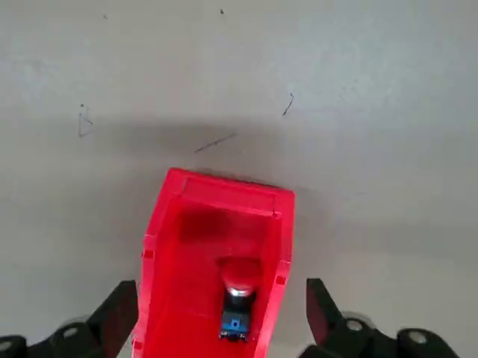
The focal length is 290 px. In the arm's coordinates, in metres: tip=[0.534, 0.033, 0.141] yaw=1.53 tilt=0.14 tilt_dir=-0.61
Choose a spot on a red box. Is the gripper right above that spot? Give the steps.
Red box: at (187, 246)
Where the gripper would land: (240, 209)
Error right in the picture ≈ -0.054 m
Error up in the picture ≈ -0.042 m
Picture right, in the arm's axes = (cos(yaw), sin(yaw)) = (cos(1.53), sin(1.53)) = (0.041, 0.999)
Picture up, in the arm's axes = (-sin(yaw), cos(yaw)) = (-0.999, 0.041)
Move = error right · picture right + error up · picture up = -0.054 · (0.041, 0.999) + (-0.042) · (-0.999, 0.041) = (0.040, -0.056) m
New position = tip + move = (0.534, 0.033) + (0.040, -0.056) = (0.574, -0.023) m
Distance to move = √(0.040² + (-0.056)²) = 0.069 m
Lined up (within 0.02 m)? 0.069 ≥ 0.02, so no
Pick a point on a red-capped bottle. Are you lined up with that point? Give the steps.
Red-capped bottle: at (239, 277)
Where the gripper would land: (240, 209)
Error right in the picture ≈ -0.001 m
Error up in the picture ≈ -0.061 m
Picture right, in the arm's axes = (cos(yaw), sin(yaw)) = (cos(1.53), sin(1.53)) = (0.041, 0.999)
Picture up, in the arm's axes = (-sin(yaw), cos(yaw)) = (-0.999, 0.041)
Move = error right · picture right + error up · picture up = -0.001 · (0.041, 0.999) + (-0.061) · (-0.999, 0.041) = (0.061, -0.004) m
New position = tip + move = (0.534, 0.033) + (0.061, -0.004) = (0.595, 0.029) m
Distance to move = √(0.061² + (-0.004)²) = 0.061 m
Lined up (within 0.02 m)? 0.061 ≥ 0.02, so no
